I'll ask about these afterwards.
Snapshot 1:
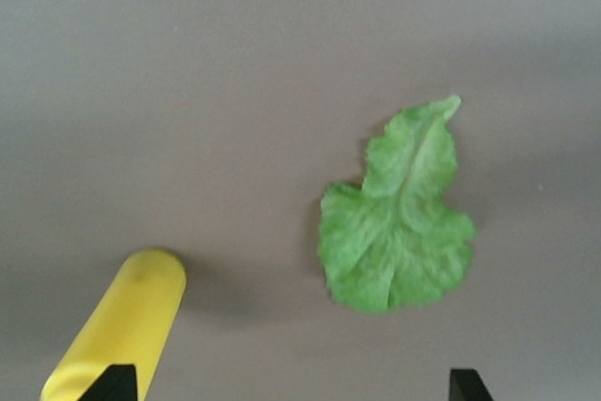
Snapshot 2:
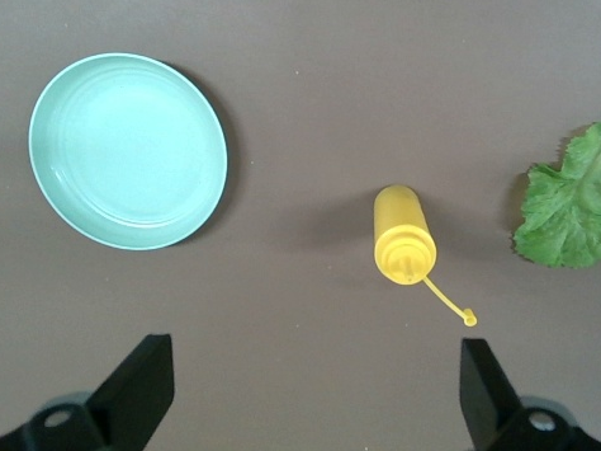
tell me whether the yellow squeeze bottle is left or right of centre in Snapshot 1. left
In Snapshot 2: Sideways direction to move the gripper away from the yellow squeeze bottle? left
